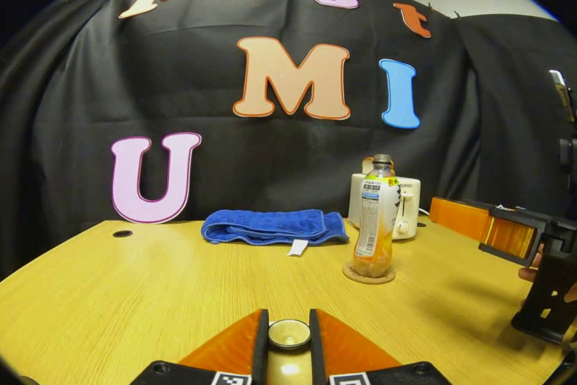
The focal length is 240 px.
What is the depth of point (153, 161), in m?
0.595
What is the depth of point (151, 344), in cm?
16.6
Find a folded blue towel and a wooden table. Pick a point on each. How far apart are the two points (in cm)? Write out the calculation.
Folded blue towel: pixel (273, 226), depth ~ 52.4 cm
Wooden table: pixel (113, 288), depth ~ 25.0 cm
Difference in the image plane ~ 22.6 cm
Depth difference = 52.4 - 25.0 = 27.4 cm
Distance = sqrt(difference in the image plane**2 + depth difference**2) = sqrt(22.6**2 + 27.4**2) = 35.5 cm
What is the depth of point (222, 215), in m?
0.551
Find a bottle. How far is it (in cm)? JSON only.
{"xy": [375, 224], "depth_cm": 31.1}
